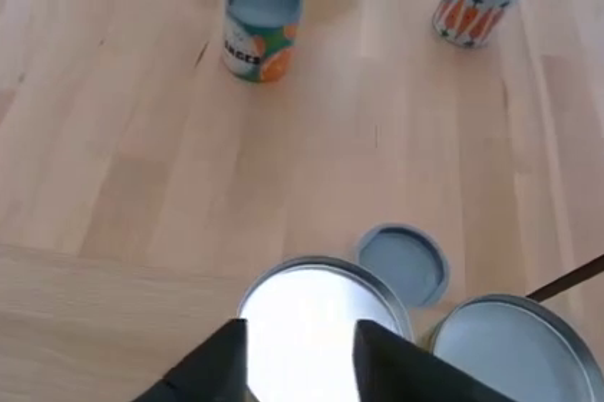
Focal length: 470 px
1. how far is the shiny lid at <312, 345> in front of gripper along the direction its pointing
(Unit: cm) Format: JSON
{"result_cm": 5.3}
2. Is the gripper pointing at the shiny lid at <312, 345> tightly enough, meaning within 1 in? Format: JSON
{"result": false}
